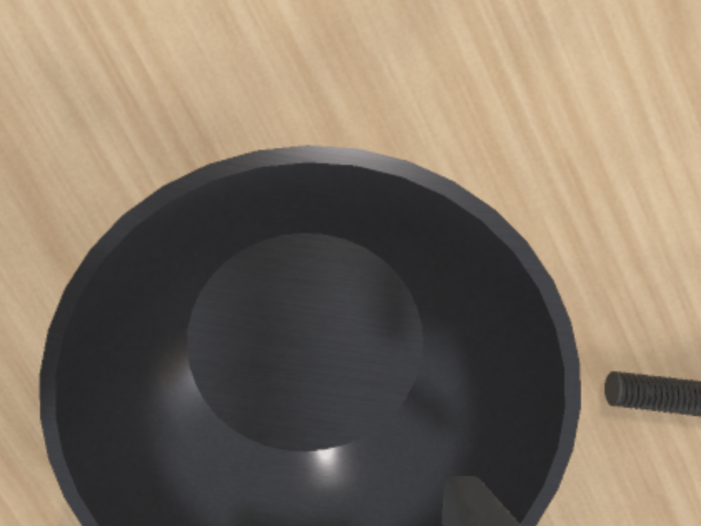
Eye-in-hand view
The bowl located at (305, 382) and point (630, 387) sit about 7.1 cm from each other.
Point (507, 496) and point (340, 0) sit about 10.7 cm from each other.
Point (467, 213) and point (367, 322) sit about 4.5 cm from each other.
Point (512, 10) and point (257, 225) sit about 6.9 cm from each other.
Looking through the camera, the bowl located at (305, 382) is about 18.5 cm away.
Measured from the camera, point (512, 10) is 16.7 cm away.
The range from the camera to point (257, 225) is 16.9 cm.
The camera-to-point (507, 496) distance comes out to 17.0 cm.
